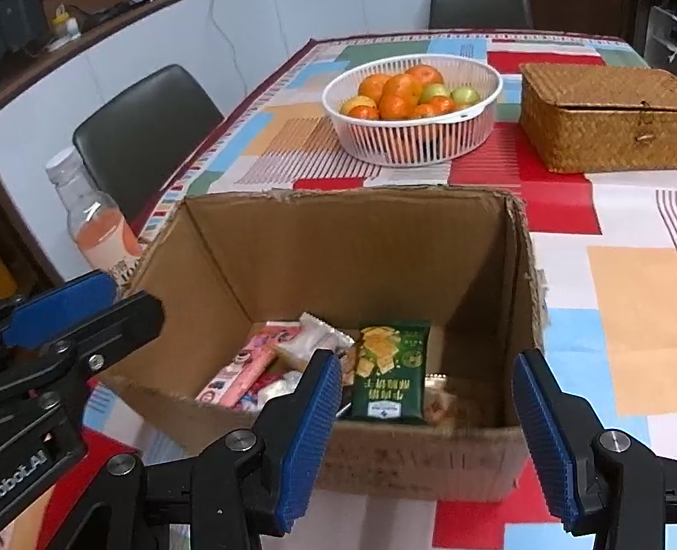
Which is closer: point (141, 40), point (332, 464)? point (332, 464)
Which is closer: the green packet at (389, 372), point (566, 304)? the green packet at (389, 372)
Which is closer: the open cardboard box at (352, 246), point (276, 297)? the open cardboard box at (352, 246)
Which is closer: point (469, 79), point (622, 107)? point (622, 107)
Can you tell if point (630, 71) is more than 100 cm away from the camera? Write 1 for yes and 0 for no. 0
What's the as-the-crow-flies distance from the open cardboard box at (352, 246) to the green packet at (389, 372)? 8.7 cm
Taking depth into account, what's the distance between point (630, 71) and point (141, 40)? 126.5 cm
